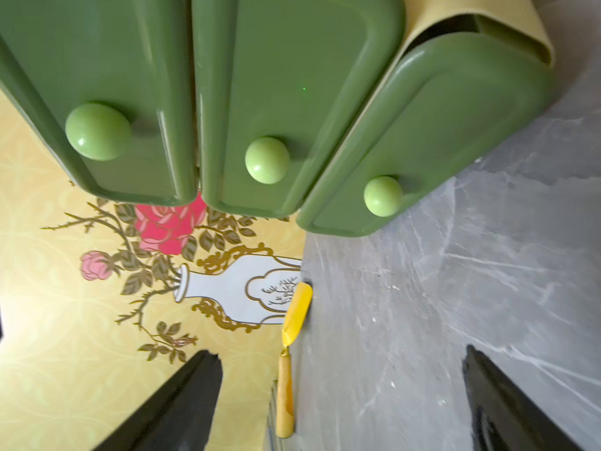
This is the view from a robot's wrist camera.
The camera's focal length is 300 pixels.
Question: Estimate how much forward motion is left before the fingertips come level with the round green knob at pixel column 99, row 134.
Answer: about 2.6 in

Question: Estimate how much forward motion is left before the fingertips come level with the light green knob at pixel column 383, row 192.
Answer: about 3.6 in

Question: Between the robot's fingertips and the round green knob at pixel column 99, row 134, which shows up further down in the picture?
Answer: the robot's fingertips

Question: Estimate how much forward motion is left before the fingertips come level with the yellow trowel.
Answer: about 9.9 in

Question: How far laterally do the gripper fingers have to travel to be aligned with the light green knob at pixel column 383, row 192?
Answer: right: 1.1 in

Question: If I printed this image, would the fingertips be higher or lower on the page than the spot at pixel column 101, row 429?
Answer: higher

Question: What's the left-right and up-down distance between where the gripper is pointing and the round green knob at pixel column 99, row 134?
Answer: left: 4.1 in and up: 2.1 in

